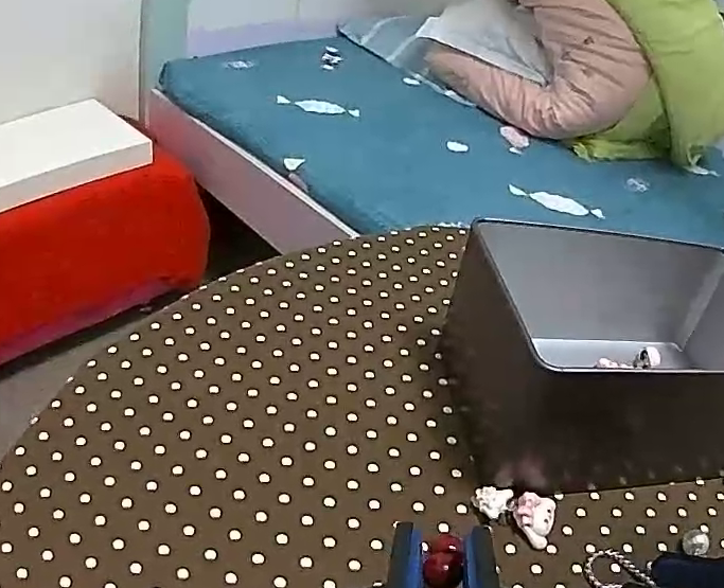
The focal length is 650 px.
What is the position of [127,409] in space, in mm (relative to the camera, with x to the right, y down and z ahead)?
(-95, 44, 247)

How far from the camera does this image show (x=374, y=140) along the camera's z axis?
1176 millimetres

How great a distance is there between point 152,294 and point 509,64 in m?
0.893

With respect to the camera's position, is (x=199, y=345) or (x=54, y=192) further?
(x=54, y=192)

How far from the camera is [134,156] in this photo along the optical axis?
3.703ft

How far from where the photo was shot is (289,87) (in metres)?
1.331

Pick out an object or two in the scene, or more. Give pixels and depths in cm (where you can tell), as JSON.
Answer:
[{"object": "teal bed", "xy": [440, 155], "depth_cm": 116.5}, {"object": "chain", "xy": [606, 585]}, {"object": "open grey tin", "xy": [600, 430], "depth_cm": 21.8}, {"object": "red bead bracelet", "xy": [442, 564]}]

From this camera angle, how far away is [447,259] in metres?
0.366

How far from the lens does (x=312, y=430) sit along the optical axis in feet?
0.824

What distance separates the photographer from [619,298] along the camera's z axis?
0.996 feet

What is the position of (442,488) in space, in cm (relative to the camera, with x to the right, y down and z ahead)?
(3.0, 7.3, 23.6)

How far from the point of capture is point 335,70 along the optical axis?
1450 mm

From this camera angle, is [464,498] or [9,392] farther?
[9,392]

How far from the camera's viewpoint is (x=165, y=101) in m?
1.314

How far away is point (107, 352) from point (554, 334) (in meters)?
0.212

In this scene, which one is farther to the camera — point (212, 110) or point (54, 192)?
point (212, 110)

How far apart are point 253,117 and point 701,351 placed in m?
1.030

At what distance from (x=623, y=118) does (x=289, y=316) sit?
116.7 centimetres
